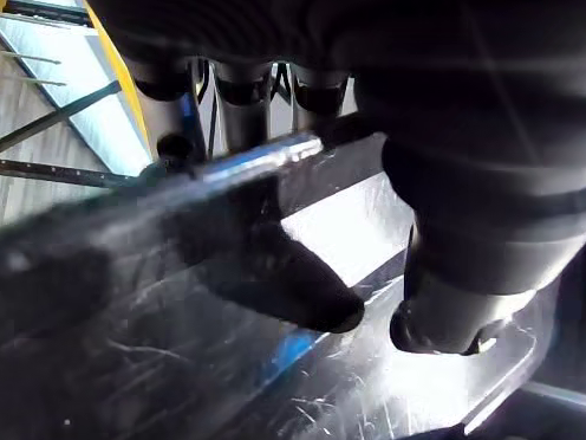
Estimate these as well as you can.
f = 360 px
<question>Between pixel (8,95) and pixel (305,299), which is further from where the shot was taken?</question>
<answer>Pixel (8,95).</answer>
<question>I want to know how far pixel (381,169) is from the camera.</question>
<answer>Roughly 10.8 cm.</answer>
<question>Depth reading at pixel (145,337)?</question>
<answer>Roughly 9.9 cm.</answer>
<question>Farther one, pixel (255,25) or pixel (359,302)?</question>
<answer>Pixel (359,302).</answer>
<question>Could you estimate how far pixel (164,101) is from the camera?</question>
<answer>Roughly 11.6 cm.</answer>
